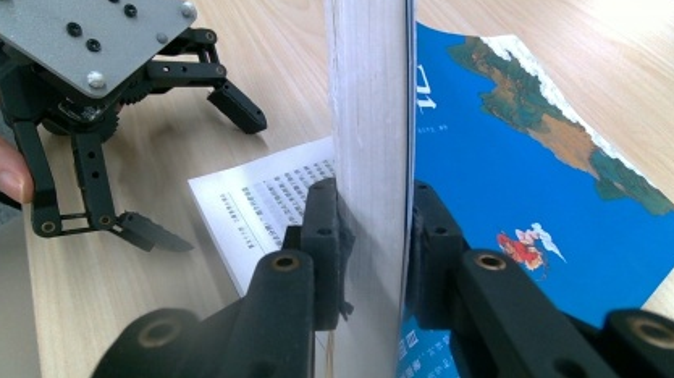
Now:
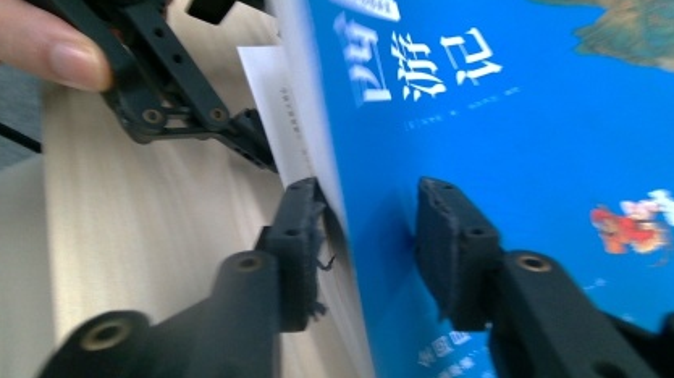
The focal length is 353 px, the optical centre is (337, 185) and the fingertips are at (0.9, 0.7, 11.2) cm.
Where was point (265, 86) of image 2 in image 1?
[207, 196]
